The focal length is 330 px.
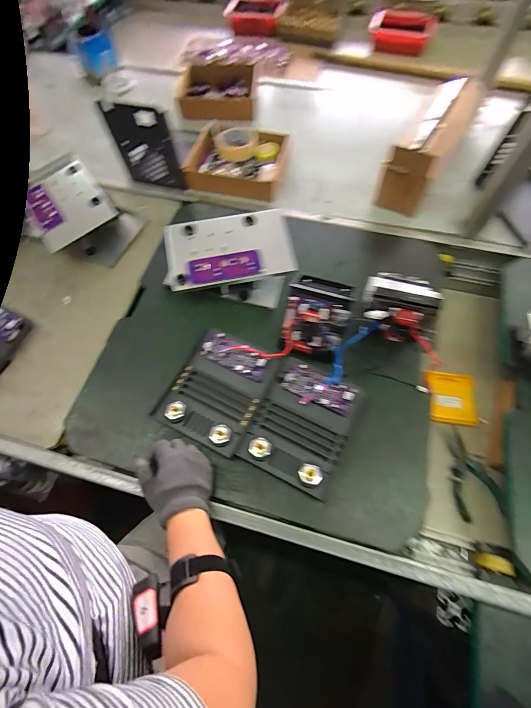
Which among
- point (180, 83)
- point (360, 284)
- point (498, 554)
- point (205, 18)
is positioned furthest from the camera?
point (205, 18)

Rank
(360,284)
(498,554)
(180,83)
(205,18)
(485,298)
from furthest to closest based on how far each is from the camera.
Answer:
(205,18) > (180,83) > (485,298) > (360,284) > (498,554)

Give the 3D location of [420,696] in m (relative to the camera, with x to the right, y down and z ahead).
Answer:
(0.355, 0.786, 0.767)

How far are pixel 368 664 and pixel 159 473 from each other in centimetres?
83.9

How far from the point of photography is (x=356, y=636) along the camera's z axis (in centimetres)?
90.5

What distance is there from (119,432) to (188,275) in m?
0.304

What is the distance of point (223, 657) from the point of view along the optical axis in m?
0.274

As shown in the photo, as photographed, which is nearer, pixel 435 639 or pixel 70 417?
pixel 70 417

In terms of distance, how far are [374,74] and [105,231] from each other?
3.716 feet

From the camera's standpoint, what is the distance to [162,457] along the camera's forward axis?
0.480m

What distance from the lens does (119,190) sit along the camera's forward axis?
83.5cm

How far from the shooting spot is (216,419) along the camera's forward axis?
54.4cm

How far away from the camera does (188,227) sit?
25.91 inches

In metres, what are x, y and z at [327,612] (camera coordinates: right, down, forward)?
(0.180, 0.750, 0.970)

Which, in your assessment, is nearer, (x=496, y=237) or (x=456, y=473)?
(x=456, y=473)

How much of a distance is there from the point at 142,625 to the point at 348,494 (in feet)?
1.006

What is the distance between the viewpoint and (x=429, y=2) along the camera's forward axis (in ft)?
4.169

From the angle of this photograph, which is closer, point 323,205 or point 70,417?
point 70,417

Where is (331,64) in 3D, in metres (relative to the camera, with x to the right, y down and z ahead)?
(0.242, -1.062, 1.225)

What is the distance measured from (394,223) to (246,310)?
39.0 cm

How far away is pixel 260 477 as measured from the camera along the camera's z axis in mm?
519

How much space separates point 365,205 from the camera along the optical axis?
2.558 ft

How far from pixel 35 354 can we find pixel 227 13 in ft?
5.351
